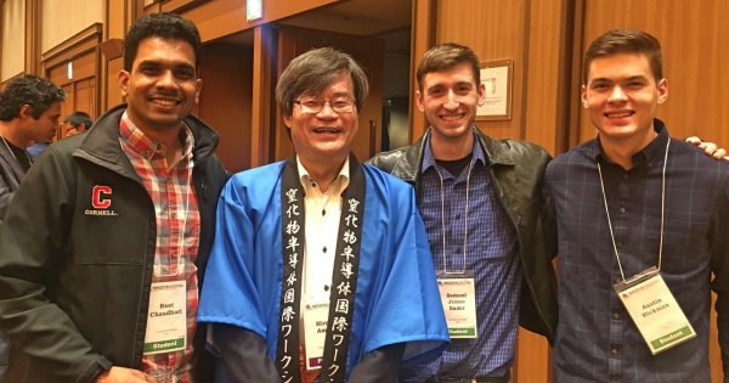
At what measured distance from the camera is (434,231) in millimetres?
1872

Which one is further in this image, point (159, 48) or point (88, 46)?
point (88, 46)

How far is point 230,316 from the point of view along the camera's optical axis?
1.46m

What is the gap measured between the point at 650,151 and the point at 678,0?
1166 millimetres

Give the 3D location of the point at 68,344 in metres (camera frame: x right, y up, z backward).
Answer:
(-0.72, -0.37, -1.47)

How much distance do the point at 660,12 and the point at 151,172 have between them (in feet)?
6.85

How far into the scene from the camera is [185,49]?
1712 millimetres

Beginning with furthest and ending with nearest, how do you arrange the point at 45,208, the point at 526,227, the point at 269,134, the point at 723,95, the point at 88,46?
the point at 88,46, the point at 269,134, the point at 723,95, the point at 526,227, the point at 45,208

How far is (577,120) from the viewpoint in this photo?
2766 mm

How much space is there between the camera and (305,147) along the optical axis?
5.28ft

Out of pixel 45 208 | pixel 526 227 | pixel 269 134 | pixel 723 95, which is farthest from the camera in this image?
pixel 269 134

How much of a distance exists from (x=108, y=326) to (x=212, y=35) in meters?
4.55

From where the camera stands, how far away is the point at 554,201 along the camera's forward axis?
181cm

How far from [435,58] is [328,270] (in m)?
0.76

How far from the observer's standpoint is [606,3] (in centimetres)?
267

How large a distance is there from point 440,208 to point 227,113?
192 inches

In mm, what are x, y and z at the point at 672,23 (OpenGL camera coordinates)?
(1241, 676, -2441)

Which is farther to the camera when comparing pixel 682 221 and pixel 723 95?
pixel 723 95

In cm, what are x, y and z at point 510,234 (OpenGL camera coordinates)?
(45, -13, -186)

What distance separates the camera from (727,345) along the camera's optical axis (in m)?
1.58

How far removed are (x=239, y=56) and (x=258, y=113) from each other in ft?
5.49

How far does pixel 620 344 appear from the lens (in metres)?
1.58

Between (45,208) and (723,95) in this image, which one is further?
(723,95)
